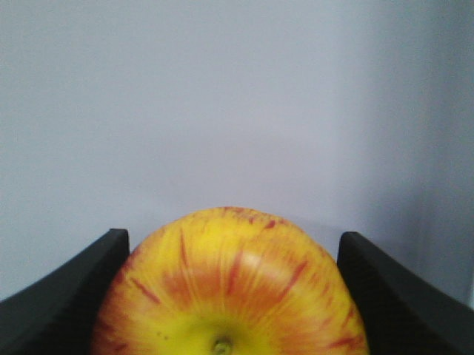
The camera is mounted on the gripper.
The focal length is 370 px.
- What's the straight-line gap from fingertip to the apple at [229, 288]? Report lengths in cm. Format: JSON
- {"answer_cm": 3.4}
